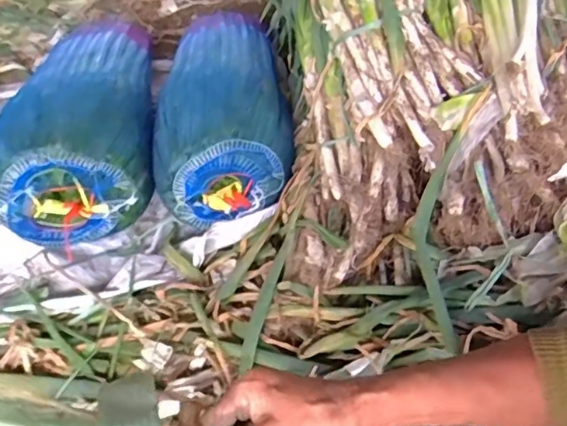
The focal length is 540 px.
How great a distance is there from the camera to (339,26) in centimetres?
95.4

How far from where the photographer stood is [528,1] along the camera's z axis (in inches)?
34.71

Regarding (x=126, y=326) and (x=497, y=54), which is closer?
(x=497, y=54)

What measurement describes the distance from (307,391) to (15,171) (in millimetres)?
810

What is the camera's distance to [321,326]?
0.951 meters

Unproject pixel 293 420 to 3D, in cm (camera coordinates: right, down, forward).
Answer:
(0.9, 14.0, 37.2)

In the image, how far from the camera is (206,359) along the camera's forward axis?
37.76 inches

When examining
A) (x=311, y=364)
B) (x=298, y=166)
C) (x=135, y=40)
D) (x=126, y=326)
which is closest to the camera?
(x=311, y=364)

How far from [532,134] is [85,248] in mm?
878

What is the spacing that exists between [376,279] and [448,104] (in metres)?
0.361

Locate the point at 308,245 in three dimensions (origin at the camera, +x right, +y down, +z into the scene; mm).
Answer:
(48, 57, 967)

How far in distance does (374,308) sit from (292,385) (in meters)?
0.559

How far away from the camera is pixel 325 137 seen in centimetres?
103.2

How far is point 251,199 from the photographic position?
1.060m

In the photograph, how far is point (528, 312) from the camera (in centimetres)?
78.7

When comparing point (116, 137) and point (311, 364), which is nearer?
point (311, 364)

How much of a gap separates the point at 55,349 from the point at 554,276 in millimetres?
843

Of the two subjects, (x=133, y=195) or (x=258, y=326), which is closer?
(x=258, y=326)

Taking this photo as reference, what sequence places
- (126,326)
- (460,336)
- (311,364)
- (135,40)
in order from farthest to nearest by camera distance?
(135,40) → (126,326) → (311,364) → (460,336)

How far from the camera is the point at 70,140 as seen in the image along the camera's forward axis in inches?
39.50

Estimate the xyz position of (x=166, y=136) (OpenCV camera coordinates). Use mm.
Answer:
(-218, -147, 1069)

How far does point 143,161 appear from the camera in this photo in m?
1.106

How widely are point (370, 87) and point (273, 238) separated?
364mm
